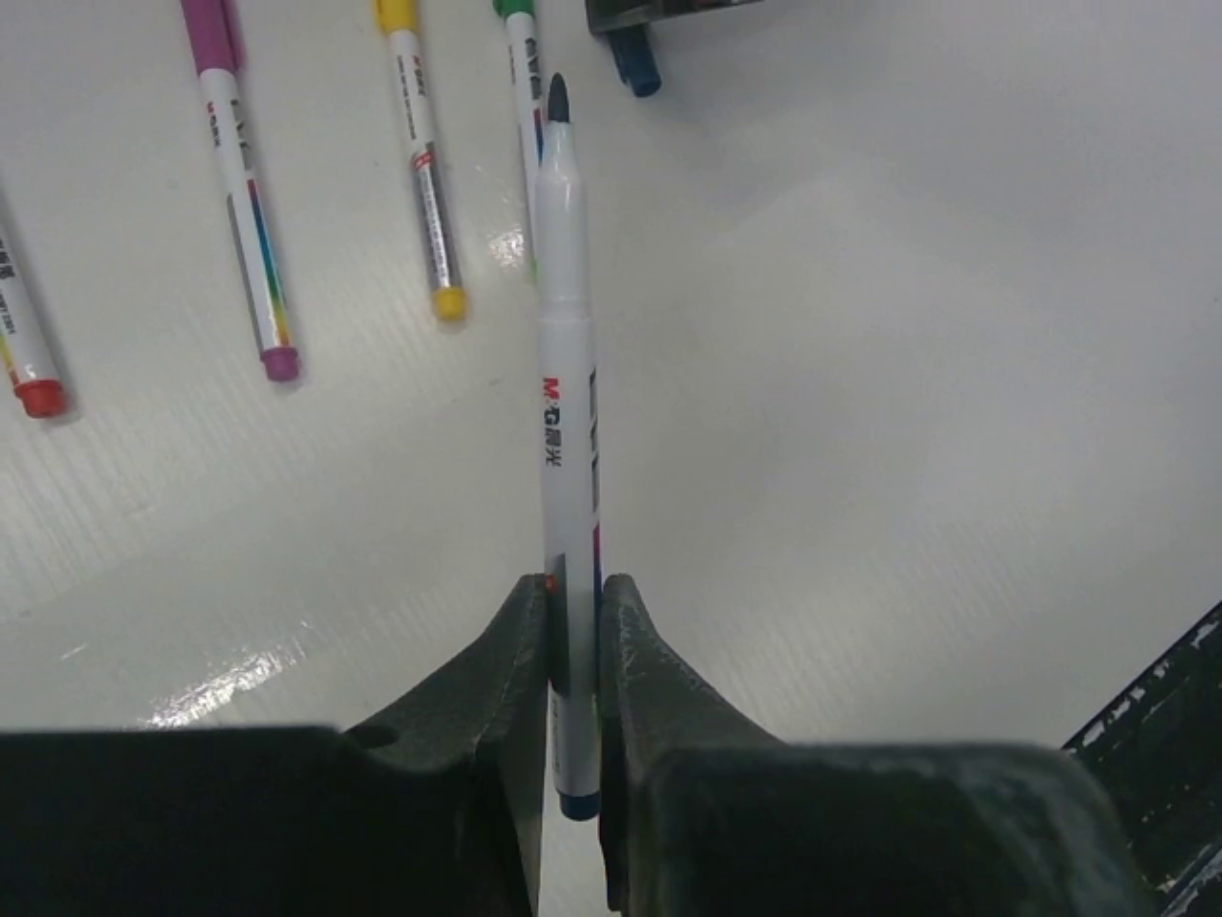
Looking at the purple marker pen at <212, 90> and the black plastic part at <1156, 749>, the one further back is the black plastic part.
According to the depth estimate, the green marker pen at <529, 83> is 0.25 m from the camera.
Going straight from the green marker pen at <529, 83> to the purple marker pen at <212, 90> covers 0.10 m.
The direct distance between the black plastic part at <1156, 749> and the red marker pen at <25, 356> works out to 0.40 m.
